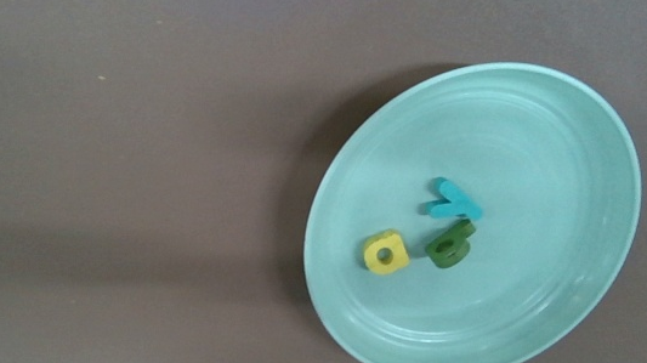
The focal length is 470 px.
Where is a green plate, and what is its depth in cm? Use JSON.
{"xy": [549, 338], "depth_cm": 30.6}
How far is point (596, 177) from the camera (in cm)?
27.3
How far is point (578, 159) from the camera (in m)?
0.271
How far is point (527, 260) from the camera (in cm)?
30.3
